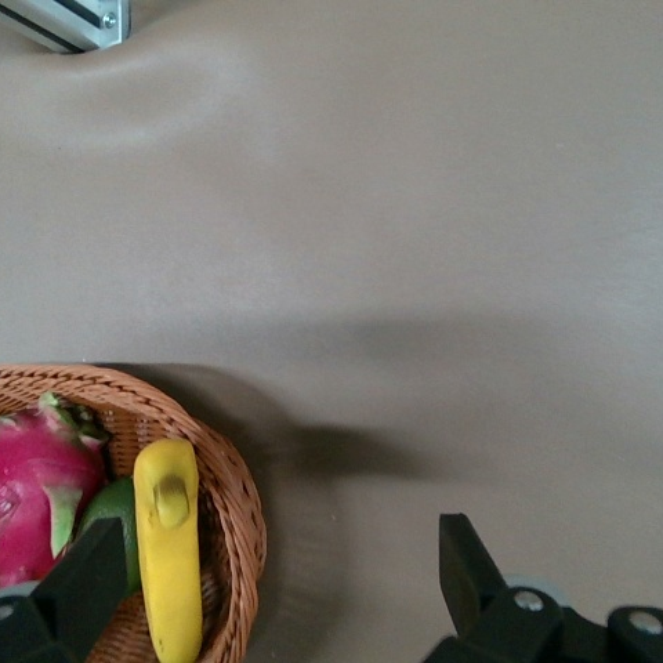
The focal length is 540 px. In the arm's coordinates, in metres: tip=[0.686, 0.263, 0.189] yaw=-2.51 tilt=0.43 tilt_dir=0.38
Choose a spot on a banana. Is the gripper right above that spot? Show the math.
Banana: at (166, 473)
Where the gripper would land: (423, 422)
Offset right in the picture ≈ -0.114 m
Offset up in the picture ≈ -0.016 m
Picture right, in the arm's axes = (cos(yaw), sin(yaw)) = (cos(-2.51), sin(-2.51)) = (-0.807, -0.590)
Picture up, in the arm's axes = (-sin(yaw), cos(yaw)) = (0.590, -0.807)
Move = offset right * picture right + offset up * picture up = -0.114 * (-0.807, -0.590) + (-0.016) * (0.590, -0.807) = (0.083, 0.080) m
Goal = tip + move = (0.686, 0.263) + (0.083, 0.080) = (0.769, 0.343) m
Distance to move = sqrt(0.083^2 + 0.080^2) = 0.115 m
Lined up (within 0.02 m)? 0.115 >= 0.02, so no
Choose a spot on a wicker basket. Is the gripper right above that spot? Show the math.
Wicker basket: at (236, 562)
Where the gripper would land: (423, 422)
Offset right in the picture ≈ -0.097 m
Offset up in the picture ≈ -0.077 m
Picture right, in the arm's axes = (cos(yaw), sin(yaw)) = (cos(-2.51), sin(-2.51)) = (-0.807, -0.590)
Picture up, in the arm's axes = (-sin(yaw), cos(yaw)) = (0.590, -0.807)
Move = offset right * picture right + offset up * picture up = -0.097 * (-0.807, -0.590) + (-0.077) * (0.590, -0.807) = (0.033, 0.119) m
Goal = tip + move = (0.686, 0.263) + (0.033, 0.119) = (0.719, 0.382) m
Distance to move = sqrt(0.033^2 + 0.119^2) = 0.123 m
Lined up (within 0.02 m)? 0.123 >= 0.02, so no
